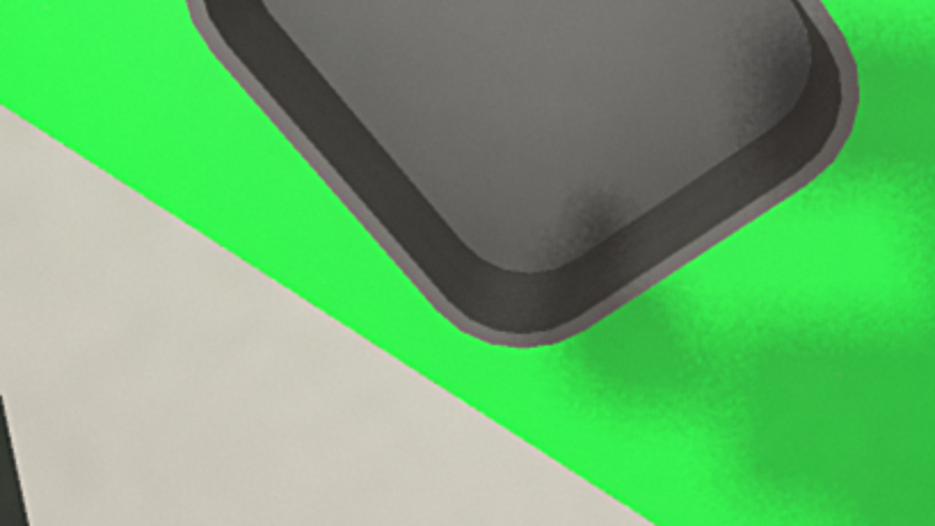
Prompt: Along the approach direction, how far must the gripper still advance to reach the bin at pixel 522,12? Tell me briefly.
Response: Approximately 305 mm.

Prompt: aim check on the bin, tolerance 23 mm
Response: Nope.

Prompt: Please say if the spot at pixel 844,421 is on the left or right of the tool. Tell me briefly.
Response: Should be right.

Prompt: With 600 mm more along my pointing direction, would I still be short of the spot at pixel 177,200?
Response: Nope.

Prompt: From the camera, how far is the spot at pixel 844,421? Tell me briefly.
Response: I'd estimate 448 mm.

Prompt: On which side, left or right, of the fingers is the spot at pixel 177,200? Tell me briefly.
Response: left

